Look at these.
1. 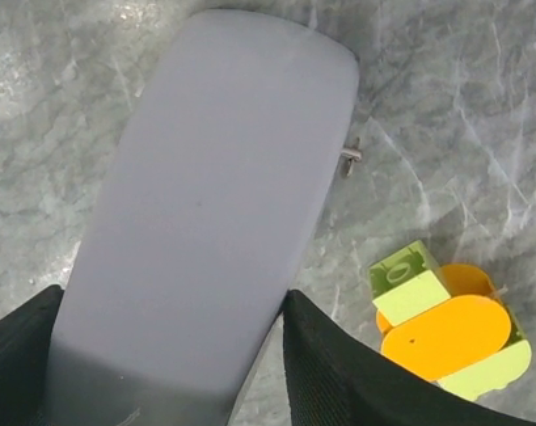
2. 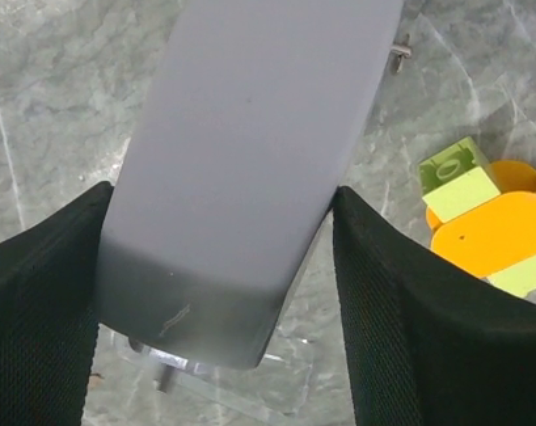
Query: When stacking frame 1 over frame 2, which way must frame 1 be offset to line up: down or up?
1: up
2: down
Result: 1: up
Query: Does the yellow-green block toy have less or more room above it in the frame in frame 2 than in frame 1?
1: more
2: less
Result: 2: less
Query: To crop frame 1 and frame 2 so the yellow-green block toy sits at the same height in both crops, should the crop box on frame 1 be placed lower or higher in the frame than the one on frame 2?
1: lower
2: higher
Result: 1: lower
